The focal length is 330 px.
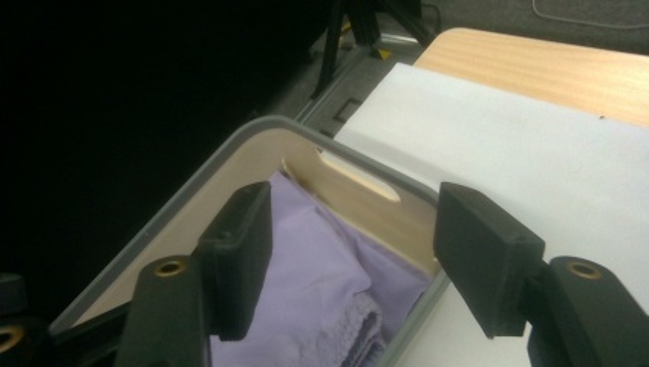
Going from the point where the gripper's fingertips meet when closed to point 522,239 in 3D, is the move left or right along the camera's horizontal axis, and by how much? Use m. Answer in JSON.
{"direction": "right", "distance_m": 0.033}

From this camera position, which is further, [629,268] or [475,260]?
[629,268]

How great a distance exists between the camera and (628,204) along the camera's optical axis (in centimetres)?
22.8

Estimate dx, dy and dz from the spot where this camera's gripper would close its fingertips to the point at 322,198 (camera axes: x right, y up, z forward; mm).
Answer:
(-10, -4, 191)

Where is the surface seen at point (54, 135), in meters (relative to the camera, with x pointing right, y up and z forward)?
(-0.671, 0.124, 0.822)

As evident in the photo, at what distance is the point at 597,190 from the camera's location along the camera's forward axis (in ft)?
0.783

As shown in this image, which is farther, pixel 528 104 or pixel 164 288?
pixel 528 104

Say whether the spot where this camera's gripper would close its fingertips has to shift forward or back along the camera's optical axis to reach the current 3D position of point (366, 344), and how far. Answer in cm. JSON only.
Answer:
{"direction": "forward", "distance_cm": 7.8}

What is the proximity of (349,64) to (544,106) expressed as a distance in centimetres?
123.1

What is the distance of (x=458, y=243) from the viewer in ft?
0.292

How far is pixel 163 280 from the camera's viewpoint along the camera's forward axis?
6.2 centimetres

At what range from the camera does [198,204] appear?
0.265 meters

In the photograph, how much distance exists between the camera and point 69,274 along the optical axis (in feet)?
3.185

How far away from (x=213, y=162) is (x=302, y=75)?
4.467 ft

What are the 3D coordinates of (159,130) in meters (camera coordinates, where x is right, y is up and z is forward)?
(-0.515, 0.171, 1.043)

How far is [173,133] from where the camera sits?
3.564ft

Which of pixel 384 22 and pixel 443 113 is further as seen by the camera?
pixel 384 22

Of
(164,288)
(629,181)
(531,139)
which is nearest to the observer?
(164,288)

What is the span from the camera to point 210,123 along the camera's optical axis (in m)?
1.194

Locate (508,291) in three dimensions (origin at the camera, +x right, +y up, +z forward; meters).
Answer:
(0.040, -0.023, 0.071)

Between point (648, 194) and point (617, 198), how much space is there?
0.056 ft

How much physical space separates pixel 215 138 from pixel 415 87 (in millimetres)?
1018

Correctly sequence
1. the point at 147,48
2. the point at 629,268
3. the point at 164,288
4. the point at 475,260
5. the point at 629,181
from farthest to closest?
1. the point at 147,48
2. the point at 629,181
3. the point at 629,268
4. the point at 475,260
5. the point at 164,288

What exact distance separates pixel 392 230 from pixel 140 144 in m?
0.983

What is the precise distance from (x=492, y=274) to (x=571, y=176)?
0.764 feet

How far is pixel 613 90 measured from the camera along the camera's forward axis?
0.295 meters

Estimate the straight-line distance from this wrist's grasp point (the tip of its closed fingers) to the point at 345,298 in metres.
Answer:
0.139
